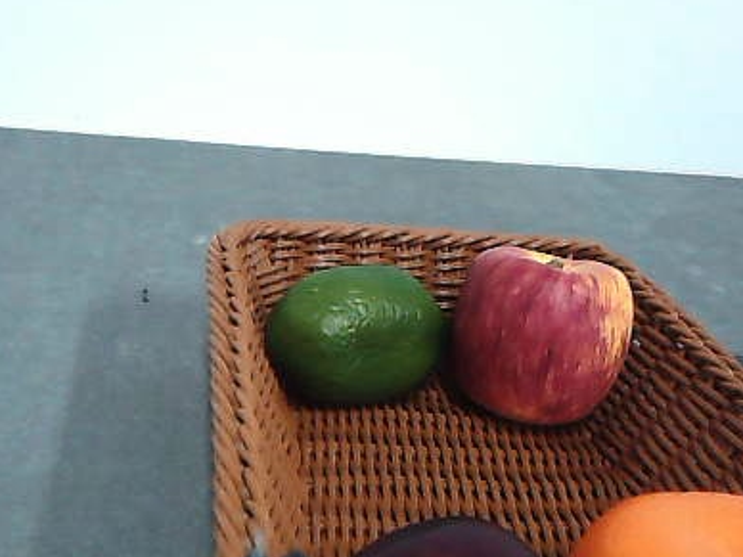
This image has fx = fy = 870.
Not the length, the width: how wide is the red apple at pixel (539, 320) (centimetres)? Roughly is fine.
7 centimetres.
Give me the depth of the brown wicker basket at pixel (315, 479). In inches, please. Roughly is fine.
13 inches.
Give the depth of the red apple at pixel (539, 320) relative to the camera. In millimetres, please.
334 millimetres.
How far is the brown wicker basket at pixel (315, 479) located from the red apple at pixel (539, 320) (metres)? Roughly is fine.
0.11 metres.
